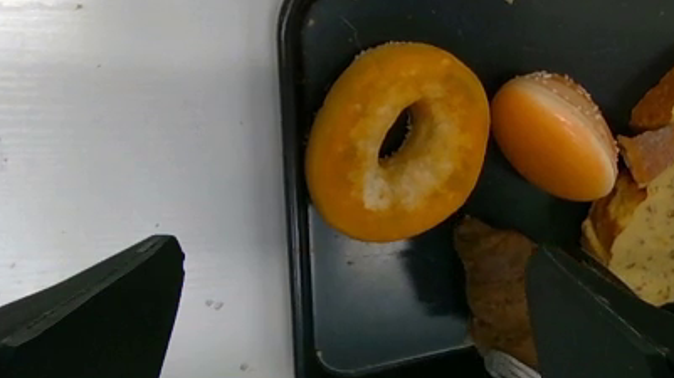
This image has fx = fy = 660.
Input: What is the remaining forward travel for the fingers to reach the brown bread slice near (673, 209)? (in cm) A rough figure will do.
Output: Close to 14 cm.
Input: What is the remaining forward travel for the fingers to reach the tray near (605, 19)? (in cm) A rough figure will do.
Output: Close to 22 cm.
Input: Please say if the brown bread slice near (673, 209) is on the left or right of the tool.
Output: The answer is right.
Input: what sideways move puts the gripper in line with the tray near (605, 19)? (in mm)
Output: I'd say 132 mm right.
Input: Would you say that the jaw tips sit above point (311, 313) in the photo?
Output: Yes.
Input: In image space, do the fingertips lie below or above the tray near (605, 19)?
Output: In the 2D image, the fingertips are below the tray near (605, 19).
